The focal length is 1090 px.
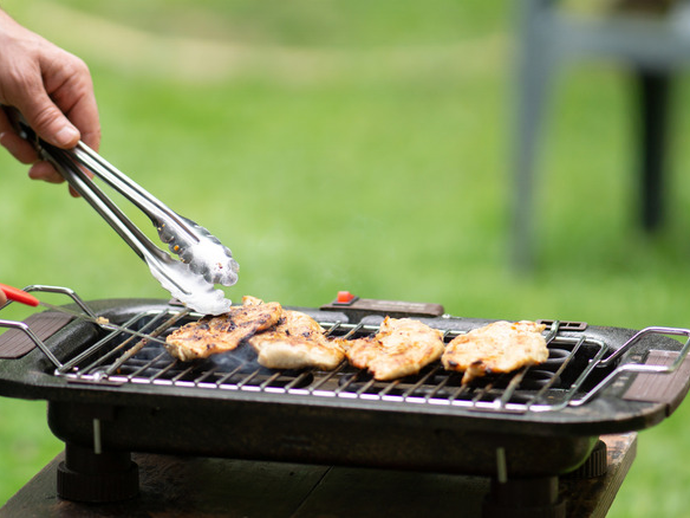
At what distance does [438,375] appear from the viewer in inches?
88.8

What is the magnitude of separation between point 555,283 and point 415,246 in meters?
0.98

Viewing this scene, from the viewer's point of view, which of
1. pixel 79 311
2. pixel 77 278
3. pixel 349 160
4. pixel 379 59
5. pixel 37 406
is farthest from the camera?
pixel 379 59

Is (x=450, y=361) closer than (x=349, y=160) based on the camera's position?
Yes

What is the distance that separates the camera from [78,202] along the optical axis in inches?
274

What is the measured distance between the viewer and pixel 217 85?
31.2 feet

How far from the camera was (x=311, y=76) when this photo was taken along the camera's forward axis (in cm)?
990

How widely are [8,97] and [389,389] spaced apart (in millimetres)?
1205

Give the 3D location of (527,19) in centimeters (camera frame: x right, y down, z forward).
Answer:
(95, -124, 567)

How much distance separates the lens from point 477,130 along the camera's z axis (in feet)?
29.5

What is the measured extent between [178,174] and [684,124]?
421cm

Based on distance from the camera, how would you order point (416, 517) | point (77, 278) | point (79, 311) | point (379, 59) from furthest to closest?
1. point (379, 59)
2. point (77, 278)
3. point (79, 311)
4. point (416, 517)

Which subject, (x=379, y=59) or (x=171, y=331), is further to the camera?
(x=379, y=59)

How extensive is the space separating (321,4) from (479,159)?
340cm

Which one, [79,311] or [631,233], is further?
[631,233]

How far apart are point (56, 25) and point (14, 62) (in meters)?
7.62

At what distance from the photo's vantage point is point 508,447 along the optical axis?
1.93m

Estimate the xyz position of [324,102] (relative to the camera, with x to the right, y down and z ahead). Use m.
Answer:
(-0.18, -1.35, 9.37)

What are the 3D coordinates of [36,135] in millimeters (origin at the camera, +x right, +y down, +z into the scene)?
(-746, -298, 2625)

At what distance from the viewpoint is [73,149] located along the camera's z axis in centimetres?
251

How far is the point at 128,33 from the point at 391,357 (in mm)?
8424

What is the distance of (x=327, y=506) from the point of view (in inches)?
86.8

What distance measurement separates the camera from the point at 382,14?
1096cm
